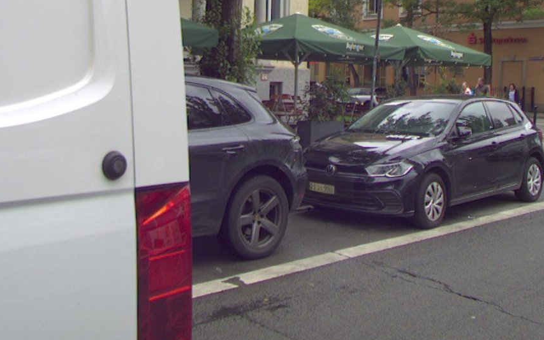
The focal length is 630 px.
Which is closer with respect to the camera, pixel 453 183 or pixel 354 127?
pixel 453 183

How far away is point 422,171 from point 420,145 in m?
0.31

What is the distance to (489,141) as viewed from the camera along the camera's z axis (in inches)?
309

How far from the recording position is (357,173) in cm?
702

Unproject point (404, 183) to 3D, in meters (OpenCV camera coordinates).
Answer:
(1.39, 0.12, 6.81)

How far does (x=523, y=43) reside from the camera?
1383 inches

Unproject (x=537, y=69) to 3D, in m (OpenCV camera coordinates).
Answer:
(14.37, -5.29, 34.68)

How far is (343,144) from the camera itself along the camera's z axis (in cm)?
731

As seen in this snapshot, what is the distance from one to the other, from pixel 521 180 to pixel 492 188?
2.38ft

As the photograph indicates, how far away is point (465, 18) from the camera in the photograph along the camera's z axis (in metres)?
37.5

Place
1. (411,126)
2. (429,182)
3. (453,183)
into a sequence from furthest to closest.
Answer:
(411,126) → (453,183) → (429,182)

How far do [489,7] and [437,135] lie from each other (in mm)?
28220

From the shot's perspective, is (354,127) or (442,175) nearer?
(442,175)

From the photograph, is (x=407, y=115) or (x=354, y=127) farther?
(x=407, y=115)

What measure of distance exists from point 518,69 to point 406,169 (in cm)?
3140

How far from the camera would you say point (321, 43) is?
12.4 m

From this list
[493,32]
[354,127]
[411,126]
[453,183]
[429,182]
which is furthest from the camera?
[493,32]

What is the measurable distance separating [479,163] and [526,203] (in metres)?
1.52

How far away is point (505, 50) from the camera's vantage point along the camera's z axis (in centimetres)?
3584

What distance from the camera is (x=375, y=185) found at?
6.80m

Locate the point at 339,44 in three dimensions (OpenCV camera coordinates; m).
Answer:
(1.38, -2.48, 12.84)

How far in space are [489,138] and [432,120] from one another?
3.37 feet

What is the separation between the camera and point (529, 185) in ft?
28.7
